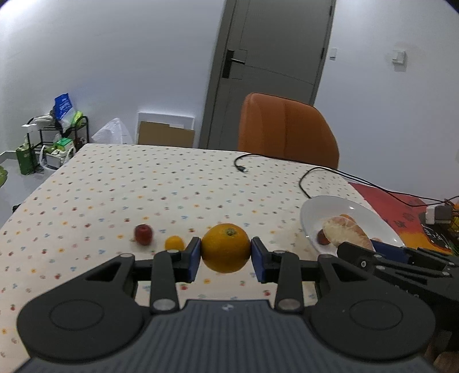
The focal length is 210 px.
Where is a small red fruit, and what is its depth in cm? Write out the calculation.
Position in the image: (143, 234)
Edge pixels: (143, 246), (144, 223)
Size in pixels = √((144 − 143)² + (246 − 223)²) = 23 px
Real size ≈ 2.6 cm
Depth = focal length × real size ÷ size in pixels = 210 × 2.6 ÷ 23 = 23.7 cm
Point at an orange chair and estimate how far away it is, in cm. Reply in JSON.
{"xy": [287, 129], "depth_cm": 72.0}
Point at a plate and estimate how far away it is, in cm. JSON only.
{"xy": [330, 199], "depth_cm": 34.3}
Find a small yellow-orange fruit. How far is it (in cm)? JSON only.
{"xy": [174, 242], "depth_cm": 22.6}
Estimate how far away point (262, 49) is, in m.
1.362
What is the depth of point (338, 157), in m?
0.765
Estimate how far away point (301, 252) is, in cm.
27.4
